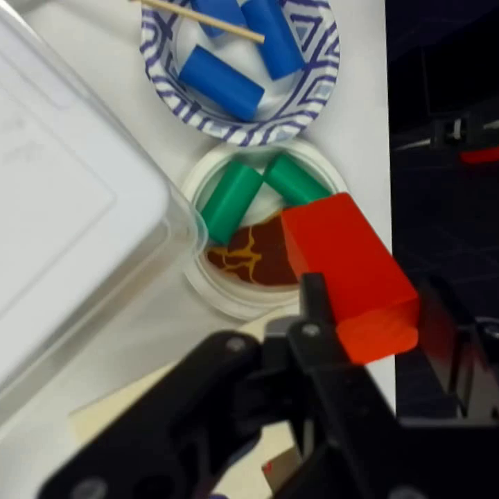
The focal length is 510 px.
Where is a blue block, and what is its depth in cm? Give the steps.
Location: (208, 75)
Edges: (186, 60), (256, 107)
Size in the image = sqrt((256 - 186)**2 + (107 - 60)**2) = 84 px
True size ~ 5.9 cm
Depth = focal length * true size / size in the image = 510 * 5.9 / 84 = 35.8 cm
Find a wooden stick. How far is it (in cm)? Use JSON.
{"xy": [206, 21], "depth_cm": 35.1}
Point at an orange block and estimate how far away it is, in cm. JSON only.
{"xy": [335, 244], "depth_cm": 17.9}
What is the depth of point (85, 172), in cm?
24.1
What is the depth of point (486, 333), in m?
0.12
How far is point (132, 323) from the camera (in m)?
0.39
